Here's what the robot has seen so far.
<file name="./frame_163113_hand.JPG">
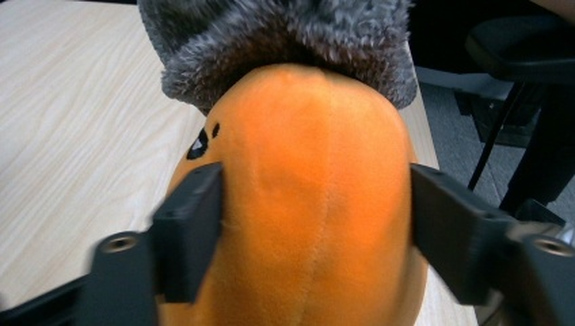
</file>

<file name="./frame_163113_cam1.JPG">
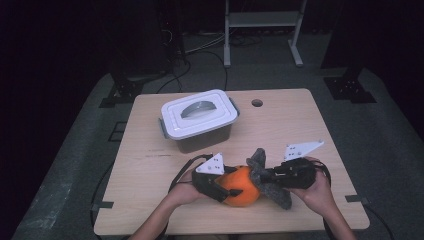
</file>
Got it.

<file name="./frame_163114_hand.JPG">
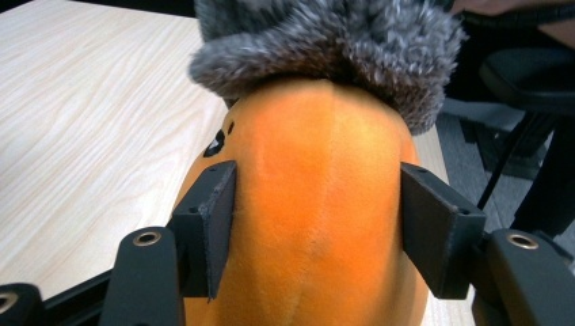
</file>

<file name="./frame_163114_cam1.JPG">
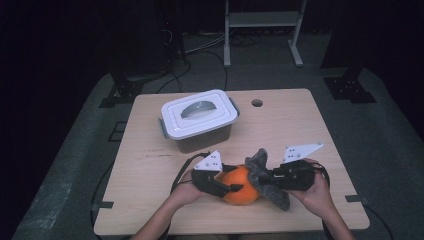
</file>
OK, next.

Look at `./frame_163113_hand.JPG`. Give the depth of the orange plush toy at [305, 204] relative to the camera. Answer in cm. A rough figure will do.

8cm.

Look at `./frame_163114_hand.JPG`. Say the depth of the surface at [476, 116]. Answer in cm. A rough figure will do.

138cm.

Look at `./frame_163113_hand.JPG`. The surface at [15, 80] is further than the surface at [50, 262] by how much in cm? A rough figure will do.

13cm.

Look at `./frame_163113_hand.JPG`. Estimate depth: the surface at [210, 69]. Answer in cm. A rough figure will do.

11cm.

